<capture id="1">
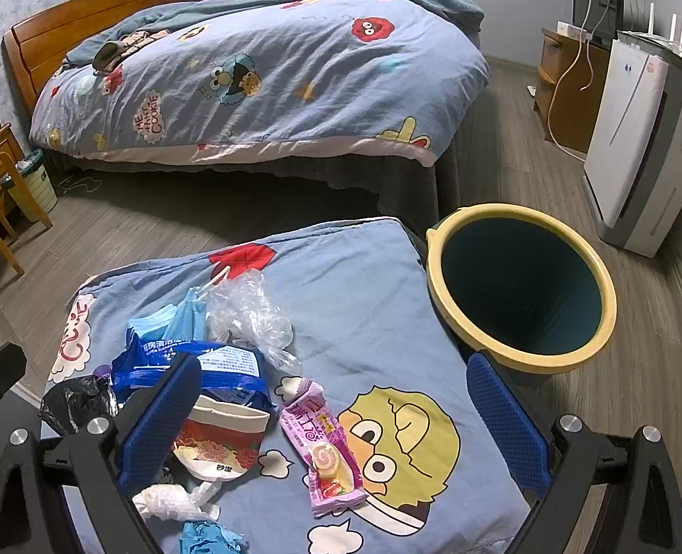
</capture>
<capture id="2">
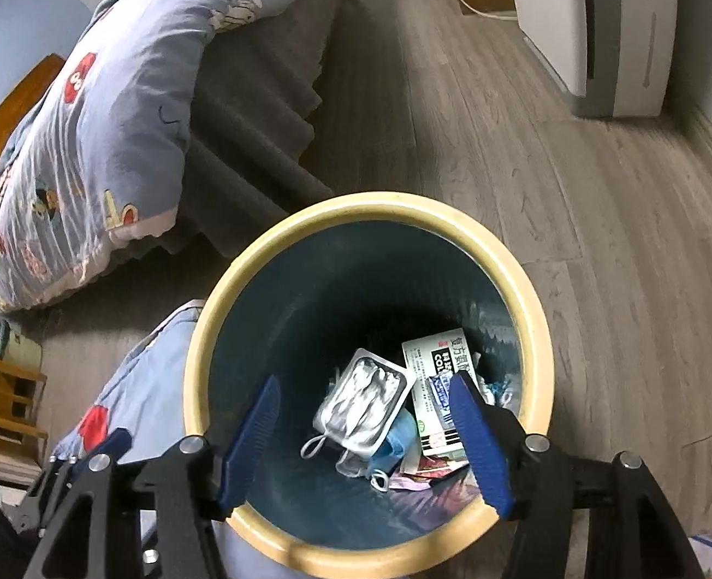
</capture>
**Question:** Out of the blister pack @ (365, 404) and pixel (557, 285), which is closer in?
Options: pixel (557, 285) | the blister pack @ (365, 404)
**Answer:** the blister pack @ (365, 404)

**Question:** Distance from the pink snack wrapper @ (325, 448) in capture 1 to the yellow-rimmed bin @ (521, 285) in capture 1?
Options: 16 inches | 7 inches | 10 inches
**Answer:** 16 inches

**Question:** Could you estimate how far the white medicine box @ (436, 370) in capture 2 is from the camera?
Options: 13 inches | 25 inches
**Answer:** 13 inches

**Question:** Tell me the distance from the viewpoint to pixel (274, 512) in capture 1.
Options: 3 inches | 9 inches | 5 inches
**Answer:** 9 inches

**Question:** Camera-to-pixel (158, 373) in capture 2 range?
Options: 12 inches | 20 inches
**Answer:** 12 inches

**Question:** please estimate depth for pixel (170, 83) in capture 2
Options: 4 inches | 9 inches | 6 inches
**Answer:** 9 inches

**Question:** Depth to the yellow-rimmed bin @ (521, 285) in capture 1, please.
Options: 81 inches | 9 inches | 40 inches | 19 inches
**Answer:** 19 inches

